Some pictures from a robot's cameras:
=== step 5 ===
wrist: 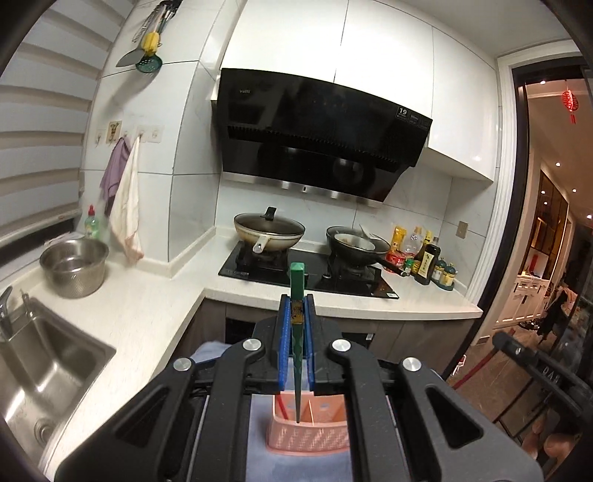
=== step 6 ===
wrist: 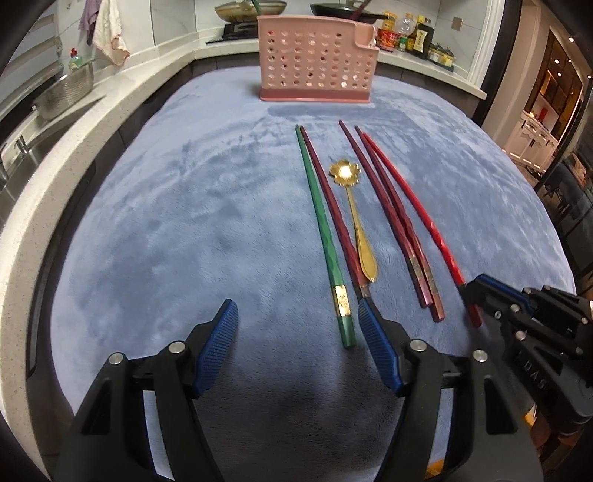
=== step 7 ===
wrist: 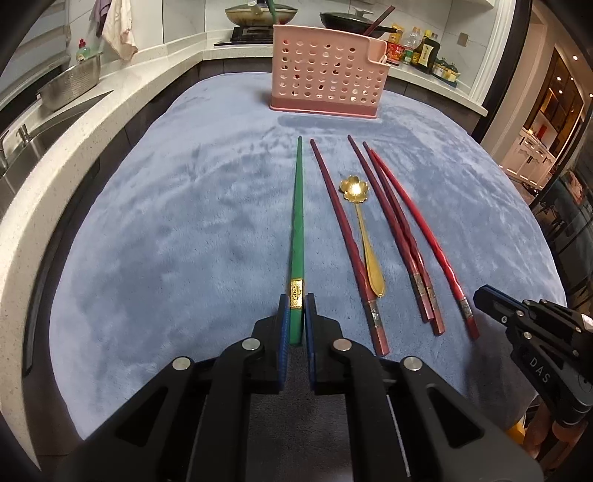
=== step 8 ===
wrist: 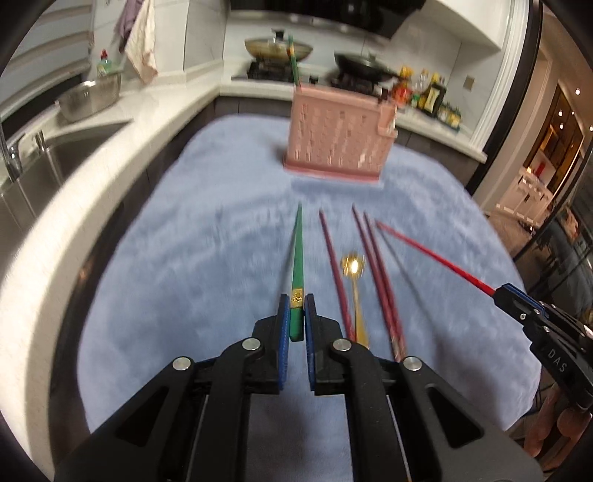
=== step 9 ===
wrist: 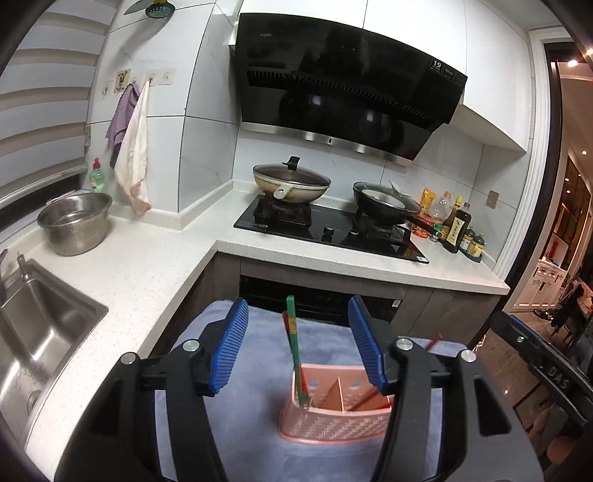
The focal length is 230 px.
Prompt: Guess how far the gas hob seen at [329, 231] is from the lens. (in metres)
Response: It's 0.82 meters away.

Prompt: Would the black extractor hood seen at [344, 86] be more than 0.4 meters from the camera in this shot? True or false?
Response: True

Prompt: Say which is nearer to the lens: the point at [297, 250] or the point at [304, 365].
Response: The point at [304, 365] is closest.

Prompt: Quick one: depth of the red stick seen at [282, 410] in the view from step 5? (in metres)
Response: It's about 0.29 meters away.

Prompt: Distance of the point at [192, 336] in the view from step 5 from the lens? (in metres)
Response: Roughly 0.65 meters from the viewpoint.

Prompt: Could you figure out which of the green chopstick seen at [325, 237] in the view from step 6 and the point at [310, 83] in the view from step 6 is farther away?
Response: The point at [310, 83] in the view from step 6 is the farther one.

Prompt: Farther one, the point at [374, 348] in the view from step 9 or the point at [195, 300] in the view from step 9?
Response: That would be the point at [195, 300] in the view from step 9.

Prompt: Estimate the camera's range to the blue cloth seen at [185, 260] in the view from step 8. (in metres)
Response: Around 0.22 meters.

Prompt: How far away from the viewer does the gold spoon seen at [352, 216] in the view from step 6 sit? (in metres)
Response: Depth: 0.18 meters.

